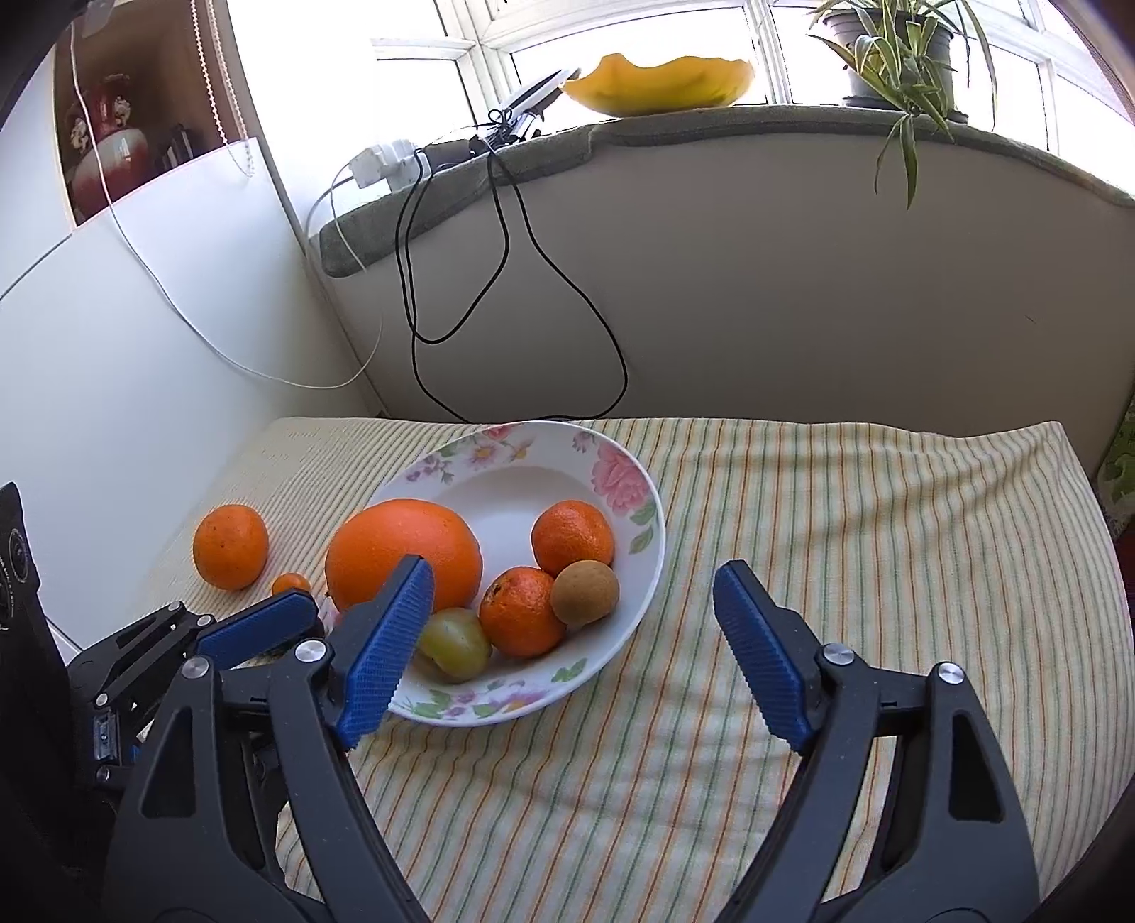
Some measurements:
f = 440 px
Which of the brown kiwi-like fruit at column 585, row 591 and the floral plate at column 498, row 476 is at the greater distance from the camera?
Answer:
the floral plate
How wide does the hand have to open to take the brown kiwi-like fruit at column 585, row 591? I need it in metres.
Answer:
0.027 m
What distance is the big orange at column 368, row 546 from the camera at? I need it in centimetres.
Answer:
16.9 cm
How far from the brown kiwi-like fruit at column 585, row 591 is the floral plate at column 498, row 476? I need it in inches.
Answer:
4.6 in
